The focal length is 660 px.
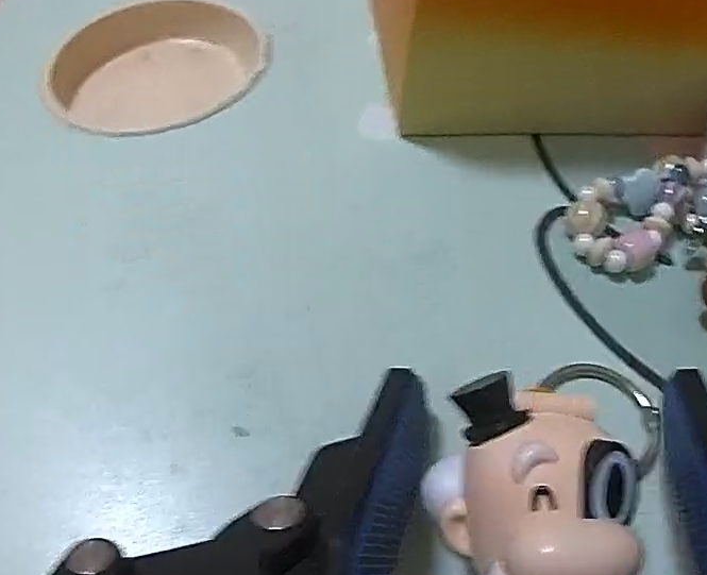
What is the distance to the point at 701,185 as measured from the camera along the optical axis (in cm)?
15.8

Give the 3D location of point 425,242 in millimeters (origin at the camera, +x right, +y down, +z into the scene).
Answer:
(19, -11, 168)

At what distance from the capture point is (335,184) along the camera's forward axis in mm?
179

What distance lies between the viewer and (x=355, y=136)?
0.631 ft

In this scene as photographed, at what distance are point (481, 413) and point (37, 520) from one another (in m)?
0.095

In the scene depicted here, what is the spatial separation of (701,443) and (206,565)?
0.075 m

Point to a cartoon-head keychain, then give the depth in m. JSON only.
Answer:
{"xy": [544, 518], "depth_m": 0.095}

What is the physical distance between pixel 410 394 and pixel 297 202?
7.5 cm

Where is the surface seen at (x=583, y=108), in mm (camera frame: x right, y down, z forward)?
(69, -54, 185)

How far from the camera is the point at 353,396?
141mm

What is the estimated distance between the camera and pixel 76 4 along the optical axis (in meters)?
0.236

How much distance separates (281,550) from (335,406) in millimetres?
62

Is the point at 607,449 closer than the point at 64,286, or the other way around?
the point at 607,449

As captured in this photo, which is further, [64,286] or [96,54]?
[96,54]

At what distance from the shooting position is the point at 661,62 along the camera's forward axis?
0.557 feet

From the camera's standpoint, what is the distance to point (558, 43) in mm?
165

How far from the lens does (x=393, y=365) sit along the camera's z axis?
145mm

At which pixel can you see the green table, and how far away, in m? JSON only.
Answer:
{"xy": [118, 293], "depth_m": 0.155}

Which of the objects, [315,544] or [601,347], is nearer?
[315,544]
